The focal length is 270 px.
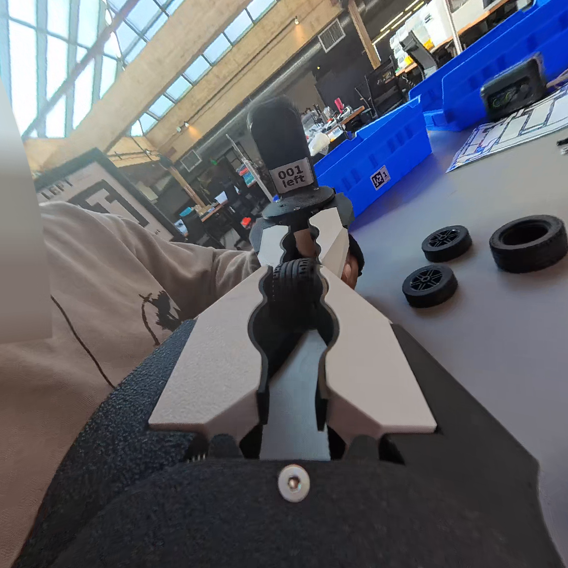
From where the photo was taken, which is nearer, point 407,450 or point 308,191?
point 407,450

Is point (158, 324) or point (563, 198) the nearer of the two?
point (563, 198)

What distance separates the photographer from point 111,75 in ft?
17.204

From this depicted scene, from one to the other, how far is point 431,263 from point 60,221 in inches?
16.20

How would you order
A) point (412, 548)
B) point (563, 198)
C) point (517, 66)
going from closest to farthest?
point (412, 548)
point (563, 198)
point (517, 66)

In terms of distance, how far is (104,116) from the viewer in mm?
4905

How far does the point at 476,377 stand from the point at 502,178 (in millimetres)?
274

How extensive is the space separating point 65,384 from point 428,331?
0.917 ft

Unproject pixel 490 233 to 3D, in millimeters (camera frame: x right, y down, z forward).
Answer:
(195, -46, 249)

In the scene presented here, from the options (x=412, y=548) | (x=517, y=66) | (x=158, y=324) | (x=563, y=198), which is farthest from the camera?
(x=517, y=66)

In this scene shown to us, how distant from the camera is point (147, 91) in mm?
4766

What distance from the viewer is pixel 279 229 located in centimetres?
23.7

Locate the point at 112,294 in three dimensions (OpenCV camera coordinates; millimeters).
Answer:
(-184, 12, 302)

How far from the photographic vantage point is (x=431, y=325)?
0.208 metres

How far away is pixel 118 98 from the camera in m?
4.798

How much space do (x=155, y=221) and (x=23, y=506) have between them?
2.454 feet

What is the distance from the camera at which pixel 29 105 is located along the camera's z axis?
188.74 inches

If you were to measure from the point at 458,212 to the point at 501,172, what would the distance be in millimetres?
80

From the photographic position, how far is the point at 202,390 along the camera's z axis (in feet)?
0.231

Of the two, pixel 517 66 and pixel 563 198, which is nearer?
pixel 563 198

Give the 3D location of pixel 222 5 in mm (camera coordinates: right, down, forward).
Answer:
(-895, -4091, 4227)

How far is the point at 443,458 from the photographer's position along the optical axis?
54mm

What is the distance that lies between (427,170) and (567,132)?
194 mm
